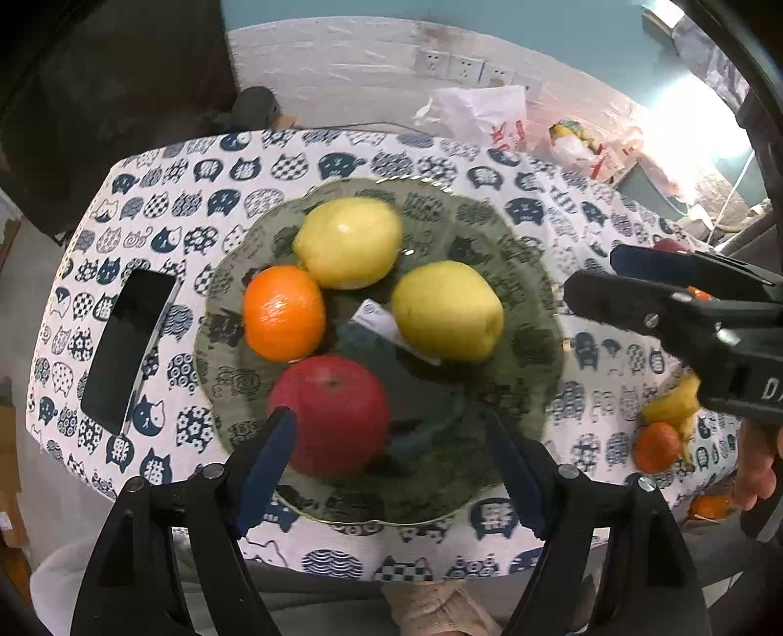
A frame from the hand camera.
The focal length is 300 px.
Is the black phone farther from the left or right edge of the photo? Right.
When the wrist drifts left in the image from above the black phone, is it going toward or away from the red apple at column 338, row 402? Away from.
